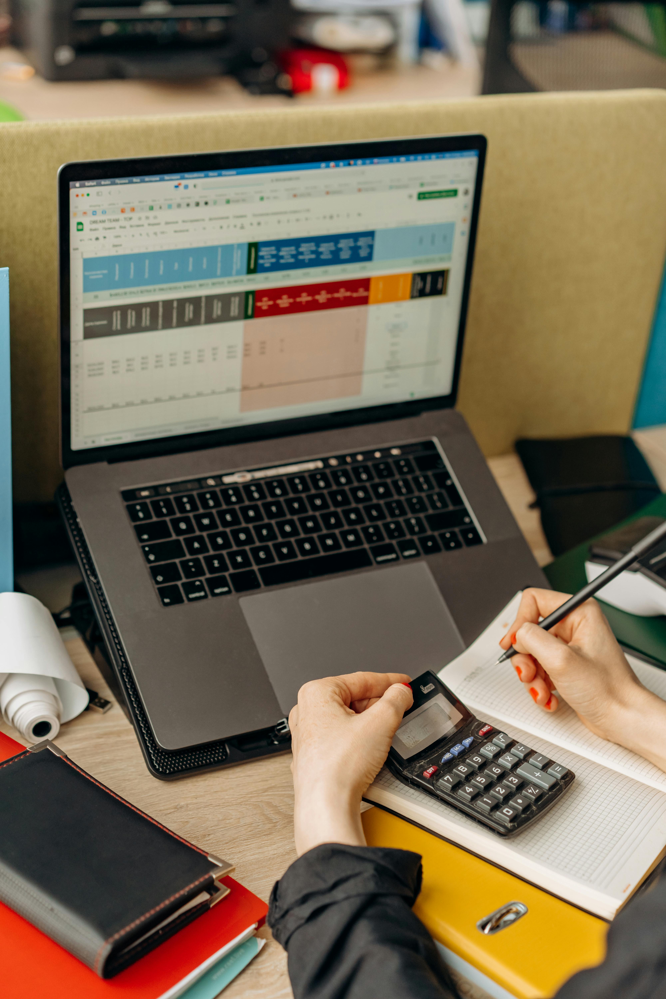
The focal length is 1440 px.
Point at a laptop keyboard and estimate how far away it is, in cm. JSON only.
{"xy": [299, 521], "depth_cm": 109.2}
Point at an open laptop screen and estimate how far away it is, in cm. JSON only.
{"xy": [265, 287], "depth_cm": 107.6}
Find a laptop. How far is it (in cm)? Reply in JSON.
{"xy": [274, 429], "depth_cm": 113.3}
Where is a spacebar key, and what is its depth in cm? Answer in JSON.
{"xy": [315, 566], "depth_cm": 107.4}
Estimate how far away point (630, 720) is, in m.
0.97
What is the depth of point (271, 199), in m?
1.05
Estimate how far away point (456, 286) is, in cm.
115.0
